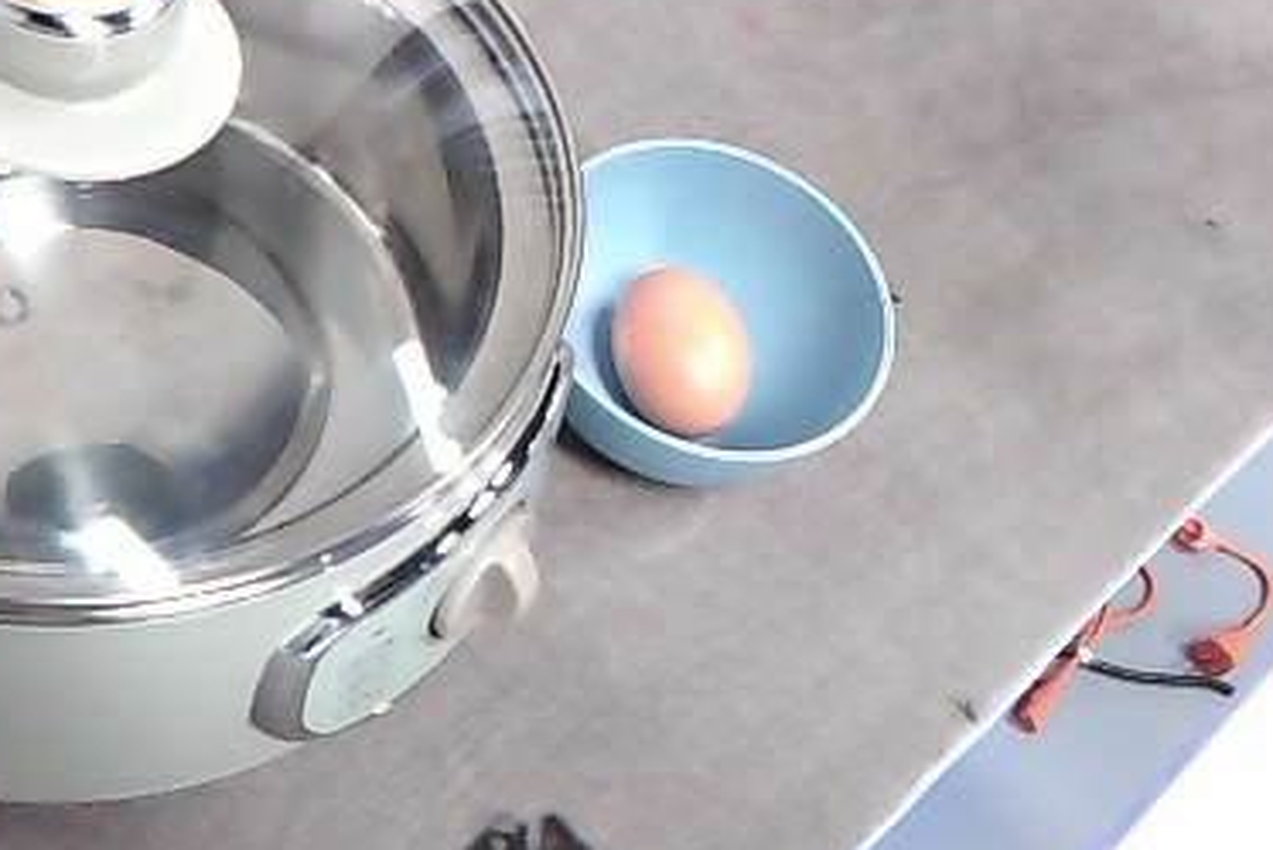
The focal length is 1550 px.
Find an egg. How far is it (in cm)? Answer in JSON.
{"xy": [680, 339], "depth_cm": 49.1}
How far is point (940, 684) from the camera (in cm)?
50.0
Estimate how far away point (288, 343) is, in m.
0.461
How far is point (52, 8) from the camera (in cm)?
30.1
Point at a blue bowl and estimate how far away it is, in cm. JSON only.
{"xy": [711, 209], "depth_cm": 51.6}
